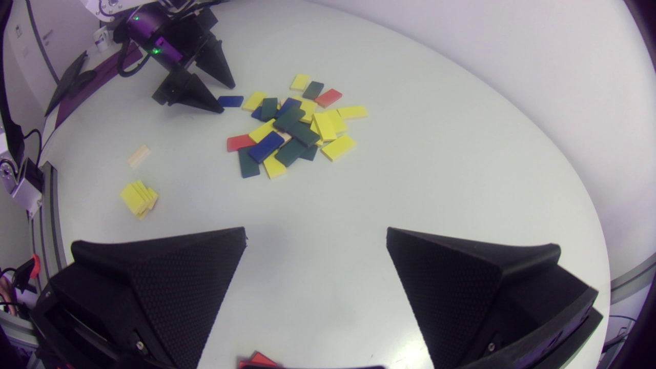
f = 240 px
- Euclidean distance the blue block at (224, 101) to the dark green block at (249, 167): 139 mm.
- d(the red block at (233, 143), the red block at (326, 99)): 150 mm.
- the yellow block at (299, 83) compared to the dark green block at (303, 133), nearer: The dark green block.
